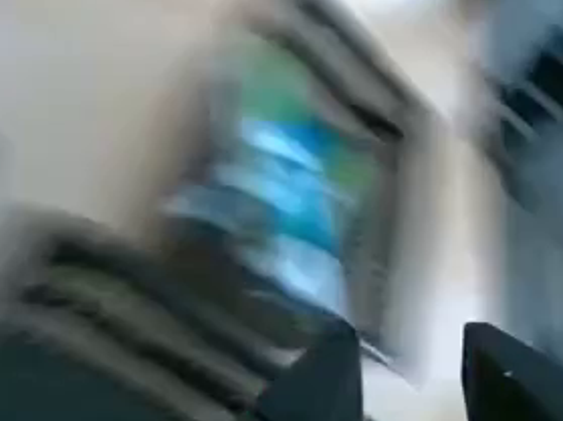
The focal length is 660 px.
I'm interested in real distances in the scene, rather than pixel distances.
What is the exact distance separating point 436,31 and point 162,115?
0.940 ft

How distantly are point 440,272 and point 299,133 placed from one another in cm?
13.5

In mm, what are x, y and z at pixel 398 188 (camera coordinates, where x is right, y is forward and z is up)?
(61, 335, 11)

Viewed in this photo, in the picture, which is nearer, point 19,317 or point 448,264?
point 19,317

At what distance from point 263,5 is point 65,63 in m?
0.133

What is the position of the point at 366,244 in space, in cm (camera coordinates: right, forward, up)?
(4.0, 30.2, -1.6)

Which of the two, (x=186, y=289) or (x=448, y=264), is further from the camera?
(x=448, y=264)

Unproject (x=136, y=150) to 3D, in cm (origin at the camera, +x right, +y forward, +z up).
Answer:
(-5.6, 26.2, 2.3)

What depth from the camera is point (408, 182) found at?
0.343 m

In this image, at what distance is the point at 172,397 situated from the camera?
189 millimetres

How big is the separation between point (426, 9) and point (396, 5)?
0.143ft

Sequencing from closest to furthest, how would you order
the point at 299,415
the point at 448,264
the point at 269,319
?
1. the point at 299,415
2. the point at 269,319
3. the point at 448,264

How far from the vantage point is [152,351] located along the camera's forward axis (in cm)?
19.0

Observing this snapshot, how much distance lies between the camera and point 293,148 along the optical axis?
29.5 centimetres

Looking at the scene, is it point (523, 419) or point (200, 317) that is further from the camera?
point (200, 317)

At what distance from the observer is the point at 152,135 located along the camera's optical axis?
10.62 inches

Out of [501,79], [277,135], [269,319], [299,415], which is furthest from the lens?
[501,79]

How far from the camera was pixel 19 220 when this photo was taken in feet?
0.721

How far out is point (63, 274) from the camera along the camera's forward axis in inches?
6.88

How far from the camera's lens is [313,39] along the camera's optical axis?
320 millimetres

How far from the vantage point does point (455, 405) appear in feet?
1.130

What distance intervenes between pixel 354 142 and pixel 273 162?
0.221 feet

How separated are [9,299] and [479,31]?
18.97 inches
